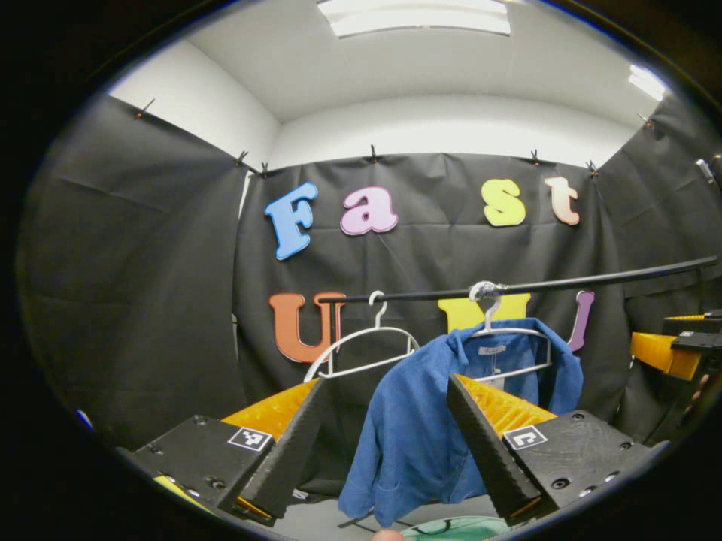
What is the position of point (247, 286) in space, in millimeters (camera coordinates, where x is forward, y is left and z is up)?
(853, 443, -69)

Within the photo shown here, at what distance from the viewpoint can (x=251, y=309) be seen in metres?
0.82

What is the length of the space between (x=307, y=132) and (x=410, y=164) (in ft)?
5.03

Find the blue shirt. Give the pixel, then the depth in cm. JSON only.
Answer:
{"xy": [414, 421], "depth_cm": 27.4}

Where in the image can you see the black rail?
(550,284)

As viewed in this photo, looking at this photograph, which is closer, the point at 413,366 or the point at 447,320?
the point at 413,366

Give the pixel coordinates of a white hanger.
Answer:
(508, 330)

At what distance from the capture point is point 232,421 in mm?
78

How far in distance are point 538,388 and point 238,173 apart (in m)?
1.44

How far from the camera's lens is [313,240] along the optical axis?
886mm

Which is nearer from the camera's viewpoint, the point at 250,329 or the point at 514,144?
the point at 250,329

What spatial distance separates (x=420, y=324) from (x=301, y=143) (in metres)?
2.01

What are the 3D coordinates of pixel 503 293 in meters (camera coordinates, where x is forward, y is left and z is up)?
(0.304, -0.209, -0.039)

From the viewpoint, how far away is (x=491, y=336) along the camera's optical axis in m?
0.32

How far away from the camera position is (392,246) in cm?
81.7

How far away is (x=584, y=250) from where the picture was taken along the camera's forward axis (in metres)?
0.57

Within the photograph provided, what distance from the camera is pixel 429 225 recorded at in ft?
2.62

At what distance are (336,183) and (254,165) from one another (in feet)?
1.89

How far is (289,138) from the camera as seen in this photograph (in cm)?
191.8

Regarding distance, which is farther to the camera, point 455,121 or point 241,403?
point 455,121
